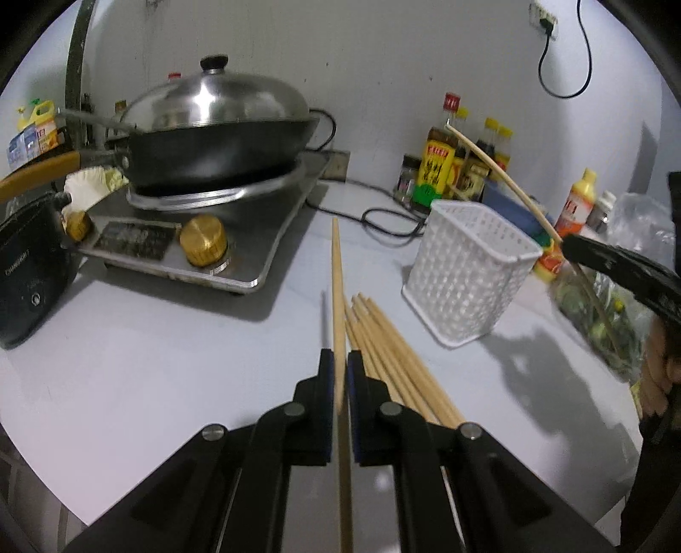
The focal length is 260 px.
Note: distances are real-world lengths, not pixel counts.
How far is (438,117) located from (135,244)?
0.615 meters

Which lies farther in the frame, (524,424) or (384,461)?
(524,424)

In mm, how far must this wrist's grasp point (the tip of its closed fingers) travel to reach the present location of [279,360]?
105

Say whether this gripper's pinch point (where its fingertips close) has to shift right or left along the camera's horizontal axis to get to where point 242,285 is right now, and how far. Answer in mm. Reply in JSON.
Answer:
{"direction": "left", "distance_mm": 73}

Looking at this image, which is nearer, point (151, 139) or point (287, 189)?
point (151, 139)

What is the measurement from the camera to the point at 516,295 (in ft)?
1.114

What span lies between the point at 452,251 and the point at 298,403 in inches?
7.65

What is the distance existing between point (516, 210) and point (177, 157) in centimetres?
48.6

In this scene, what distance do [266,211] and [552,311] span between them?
0.452 meters

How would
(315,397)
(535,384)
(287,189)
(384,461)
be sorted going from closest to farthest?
(384,461)
(315,397)
(535,384)
(287,189)

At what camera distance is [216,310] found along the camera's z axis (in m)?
0.250

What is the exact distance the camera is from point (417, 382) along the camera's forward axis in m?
0.210

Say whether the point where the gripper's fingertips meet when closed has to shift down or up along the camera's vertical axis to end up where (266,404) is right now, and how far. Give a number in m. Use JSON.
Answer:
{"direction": "down", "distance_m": 0.055}

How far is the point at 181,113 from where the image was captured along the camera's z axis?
0.623 feet

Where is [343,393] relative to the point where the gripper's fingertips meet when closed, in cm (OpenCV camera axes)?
(0.3, 1.3, -1.7)

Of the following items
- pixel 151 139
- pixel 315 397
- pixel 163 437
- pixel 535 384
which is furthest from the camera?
pixel 535 384

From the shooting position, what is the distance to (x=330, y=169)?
57.3cm

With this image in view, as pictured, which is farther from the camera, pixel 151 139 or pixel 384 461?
pixel 151 139

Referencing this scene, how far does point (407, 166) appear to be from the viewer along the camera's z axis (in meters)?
0.483

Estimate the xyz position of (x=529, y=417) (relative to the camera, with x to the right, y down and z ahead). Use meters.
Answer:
(0.195, 0.130, 0.187)

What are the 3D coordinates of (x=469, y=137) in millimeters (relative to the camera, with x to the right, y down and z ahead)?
(313, -361, 481)

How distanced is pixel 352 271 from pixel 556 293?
0.370m

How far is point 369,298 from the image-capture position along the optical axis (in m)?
0.290

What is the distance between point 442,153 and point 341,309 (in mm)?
425

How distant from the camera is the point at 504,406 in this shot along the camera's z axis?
19.9 centimetres

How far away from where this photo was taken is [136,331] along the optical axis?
0.689 ft

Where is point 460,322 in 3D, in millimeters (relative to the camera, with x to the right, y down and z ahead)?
(117, 31, 227)
